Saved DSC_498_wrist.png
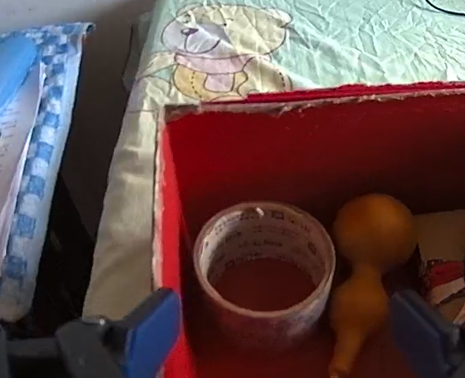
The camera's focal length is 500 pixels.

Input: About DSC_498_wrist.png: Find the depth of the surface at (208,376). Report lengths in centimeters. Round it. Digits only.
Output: 29
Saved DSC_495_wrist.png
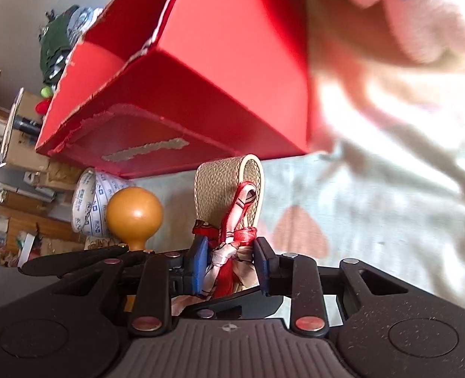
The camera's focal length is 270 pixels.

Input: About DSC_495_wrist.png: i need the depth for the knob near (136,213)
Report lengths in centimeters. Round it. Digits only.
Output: 24
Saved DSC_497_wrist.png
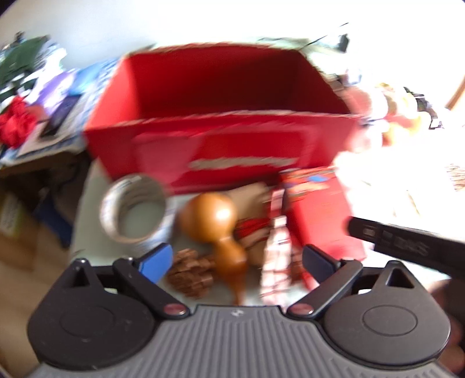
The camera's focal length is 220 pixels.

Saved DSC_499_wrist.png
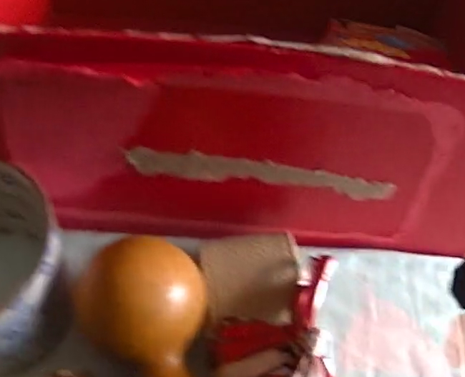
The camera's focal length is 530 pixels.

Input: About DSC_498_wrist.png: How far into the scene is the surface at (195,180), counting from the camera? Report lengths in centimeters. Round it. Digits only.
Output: 30
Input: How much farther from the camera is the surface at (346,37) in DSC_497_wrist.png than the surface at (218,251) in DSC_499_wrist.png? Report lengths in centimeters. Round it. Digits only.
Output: 27
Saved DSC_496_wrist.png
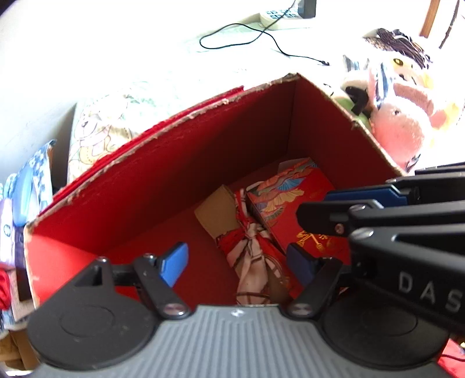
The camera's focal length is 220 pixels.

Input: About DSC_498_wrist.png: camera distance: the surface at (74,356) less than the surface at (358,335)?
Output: Yes
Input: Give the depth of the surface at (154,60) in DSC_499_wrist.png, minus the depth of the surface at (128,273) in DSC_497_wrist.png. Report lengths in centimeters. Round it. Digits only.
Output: 11
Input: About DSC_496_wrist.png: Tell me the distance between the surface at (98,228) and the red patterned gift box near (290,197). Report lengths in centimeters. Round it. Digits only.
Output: 22
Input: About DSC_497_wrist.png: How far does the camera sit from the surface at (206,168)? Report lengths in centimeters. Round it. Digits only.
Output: 24
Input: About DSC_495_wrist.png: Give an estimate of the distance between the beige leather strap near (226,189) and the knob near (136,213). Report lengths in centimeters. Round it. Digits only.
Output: 13
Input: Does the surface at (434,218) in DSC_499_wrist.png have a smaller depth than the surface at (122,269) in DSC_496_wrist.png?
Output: No
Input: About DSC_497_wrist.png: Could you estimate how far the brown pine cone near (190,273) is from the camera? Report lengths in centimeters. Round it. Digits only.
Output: 20
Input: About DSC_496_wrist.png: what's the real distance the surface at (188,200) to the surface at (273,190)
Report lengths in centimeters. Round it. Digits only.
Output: 10
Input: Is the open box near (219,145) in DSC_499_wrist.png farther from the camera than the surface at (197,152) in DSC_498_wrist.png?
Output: No
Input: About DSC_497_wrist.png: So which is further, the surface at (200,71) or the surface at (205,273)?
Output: surface at (200,71)
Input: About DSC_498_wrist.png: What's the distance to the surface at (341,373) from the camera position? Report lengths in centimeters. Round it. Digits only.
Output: 28
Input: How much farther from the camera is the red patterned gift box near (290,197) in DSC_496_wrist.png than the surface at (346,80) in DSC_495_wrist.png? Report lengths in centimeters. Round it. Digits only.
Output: 5
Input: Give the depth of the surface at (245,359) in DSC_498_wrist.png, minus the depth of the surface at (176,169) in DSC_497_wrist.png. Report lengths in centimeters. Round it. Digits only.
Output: 6
